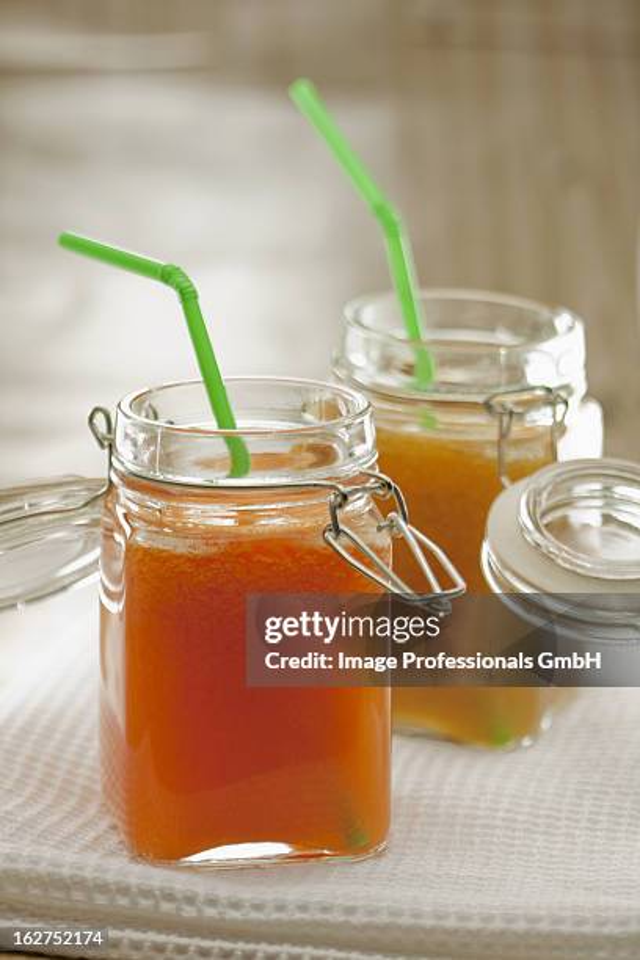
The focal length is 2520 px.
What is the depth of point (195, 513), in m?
0.688
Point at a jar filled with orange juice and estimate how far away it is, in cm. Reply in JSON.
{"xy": [196, 629], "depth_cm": 68.6}
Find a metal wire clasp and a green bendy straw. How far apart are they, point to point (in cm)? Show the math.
Metal wire clasp: at (396, 530), depth: about 71.2 cm
Green bendy straw: at (380, 214), depth: about 84.0 cm
Gap in the image plane: about 10.3 cm
Depth gap = 84.0 - 71.2 = 12.8 cm
Distance = sqrt(gap in the image plane^2 + depth gap^2) = sqrt(10.3^2 + 12.8^2) = 16.4 cm
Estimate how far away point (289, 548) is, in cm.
68.5
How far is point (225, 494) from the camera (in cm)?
68.2
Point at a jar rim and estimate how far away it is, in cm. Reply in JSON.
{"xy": [264, 427], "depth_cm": 72.8}
